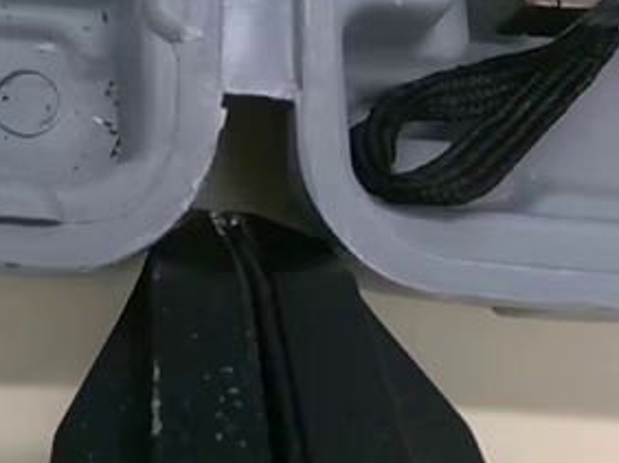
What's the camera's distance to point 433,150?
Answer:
10.0 centimetres
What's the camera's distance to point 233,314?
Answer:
7.5 centimetres
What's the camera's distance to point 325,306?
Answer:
7.9 centimetres
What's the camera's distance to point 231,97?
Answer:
8.5 centimetres
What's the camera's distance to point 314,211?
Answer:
8.4 centimetres
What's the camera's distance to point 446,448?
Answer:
6.9 centimetres
